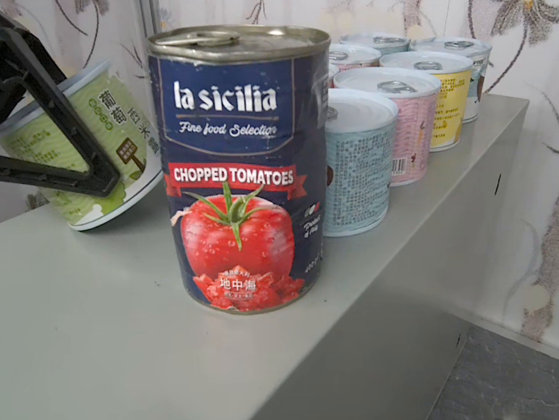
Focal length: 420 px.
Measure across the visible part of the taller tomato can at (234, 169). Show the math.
Physical size ≈ 6.8 cm
Edges: (163, 169), (326, 169)
Size in the image = 326 − 163 = 163 px
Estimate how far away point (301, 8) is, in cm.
70.5
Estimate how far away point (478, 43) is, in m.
0.408
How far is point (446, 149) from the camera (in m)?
0.351
